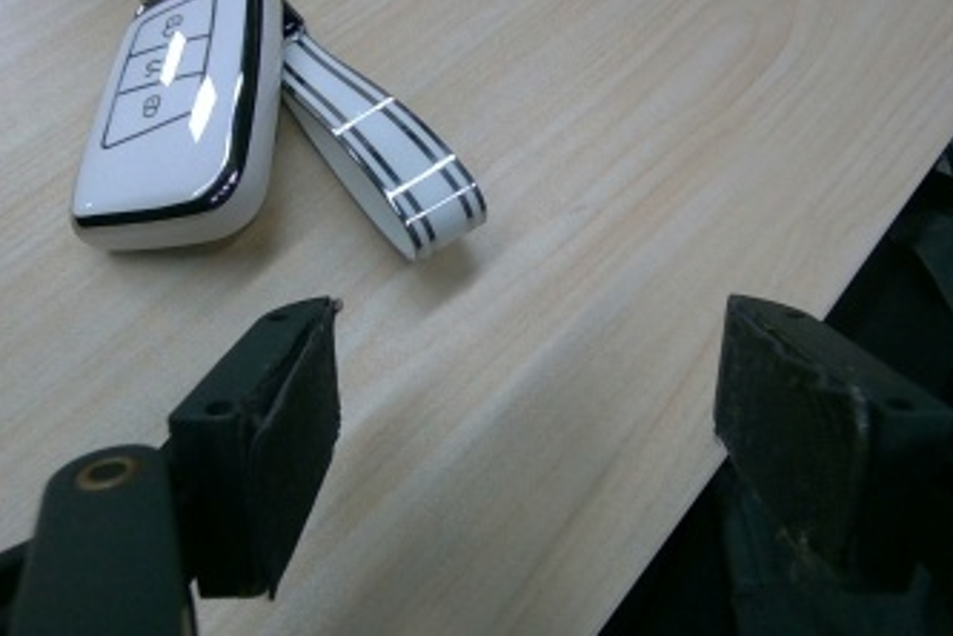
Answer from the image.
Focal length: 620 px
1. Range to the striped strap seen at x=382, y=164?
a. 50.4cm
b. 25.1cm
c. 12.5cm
c. 12.5cm
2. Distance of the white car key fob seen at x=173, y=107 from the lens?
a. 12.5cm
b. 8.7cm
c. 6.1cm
a. 12.5cm
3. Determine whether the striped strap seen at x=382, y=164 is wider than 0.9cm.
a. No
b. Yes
b. Yes
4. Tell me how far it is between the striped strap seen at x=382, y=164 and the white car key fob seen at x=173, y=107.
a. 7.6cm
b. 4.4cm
b. 4.4cm
